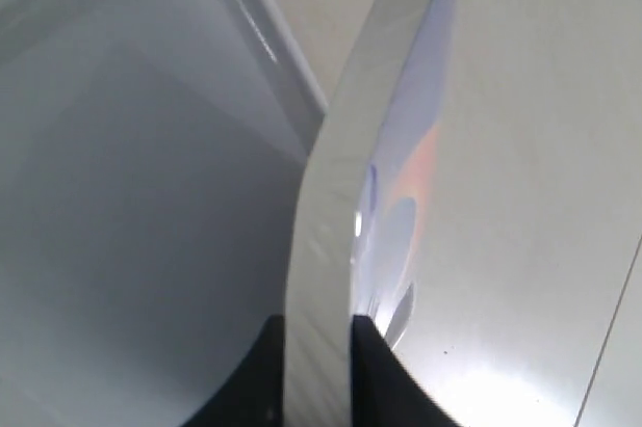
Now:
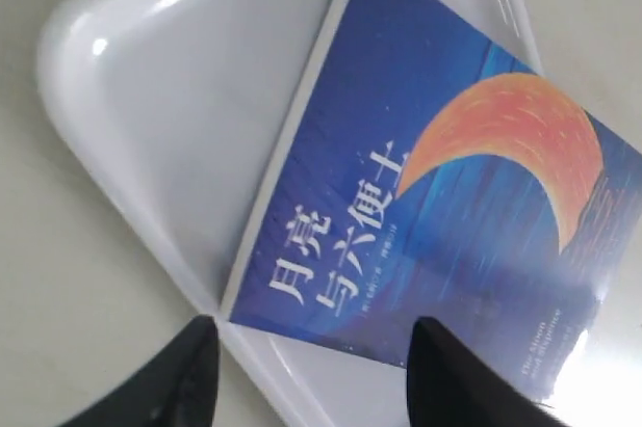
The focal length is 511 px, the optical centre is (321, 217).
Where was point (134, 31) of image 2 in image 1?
out of view
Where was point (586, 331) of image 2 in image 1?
hidden
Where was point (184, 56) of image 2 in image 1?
out of view
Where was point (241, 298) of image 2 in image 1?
out of view
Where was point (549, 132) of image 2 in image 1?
hidden
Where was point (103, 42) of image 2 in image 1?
out of view
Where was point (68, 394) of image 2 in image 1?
out of view
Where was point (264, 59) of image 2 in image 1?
out of view
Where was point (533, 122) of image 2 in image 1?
hidden
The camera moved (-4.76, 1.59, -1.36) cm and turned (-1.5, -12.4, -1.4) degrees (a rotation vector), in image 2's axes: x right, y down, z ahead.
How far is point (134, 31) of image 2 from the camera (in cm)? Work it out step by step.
Match in image 1: out of view, so can't triangulate
Depth by eye ~ 16.4 cm
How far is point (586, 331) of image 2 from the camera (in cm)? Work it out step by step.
Match in image 1: hidden, so can't triangulate
Depth by eye ~ 29.3 cm
